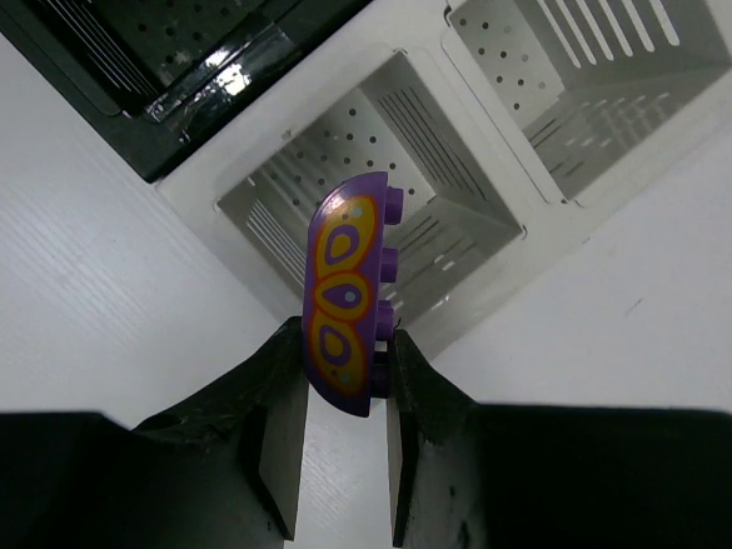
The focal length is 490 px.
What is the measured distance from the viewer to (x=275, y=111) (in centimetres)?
14.8

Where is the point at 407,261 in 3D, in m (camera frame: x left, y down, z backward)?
(-0.019, -0.006, -0.233)

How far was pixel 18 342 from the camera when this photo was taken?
28.0 centimetres

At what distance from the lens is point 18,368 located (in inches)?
11.19

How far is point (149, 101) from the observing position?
0.475ft

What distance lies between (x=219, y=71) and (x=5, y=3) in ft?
0.186

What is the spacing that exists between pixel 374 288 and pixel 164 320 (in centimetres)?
20.7

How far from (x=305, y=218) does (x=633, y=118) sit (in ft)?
0.522

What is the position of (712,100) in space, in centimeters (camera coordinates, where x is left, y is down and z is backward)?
(-12.0, -6.0, -16.9)

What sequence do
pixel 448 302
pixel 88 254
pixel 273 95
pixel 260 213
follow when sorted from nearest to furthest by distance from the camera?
pixel 273 95 → pixel 448 302 → pixel 260 213 → pixel 88 254

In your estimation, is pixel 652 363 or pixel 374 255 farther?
pixel 652 363

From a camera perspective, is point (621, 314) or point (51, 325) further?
point (621, 314)

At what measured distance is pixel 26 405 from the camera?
0.953 ft

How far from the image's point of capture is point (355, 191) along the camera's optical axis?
122mm

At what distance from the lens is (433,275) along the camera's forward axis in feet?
0.639

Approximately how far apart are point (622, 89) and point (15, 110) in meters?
0.295

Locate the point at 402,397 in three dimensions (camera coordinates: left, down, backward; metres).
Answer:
(-0.007, 0.022, -0.089)

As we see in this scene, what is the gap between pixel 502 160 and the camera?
162mm

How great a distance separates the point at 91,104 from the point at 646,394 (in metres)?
0.384

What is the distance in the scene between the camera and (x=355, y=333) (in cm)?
12.5

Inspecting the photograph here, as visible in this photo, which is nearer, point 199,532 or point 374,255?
point 199,532

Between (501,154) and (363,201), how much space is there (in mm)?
64

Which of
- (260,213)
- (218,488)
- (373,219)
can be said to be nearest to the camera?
(218,488)
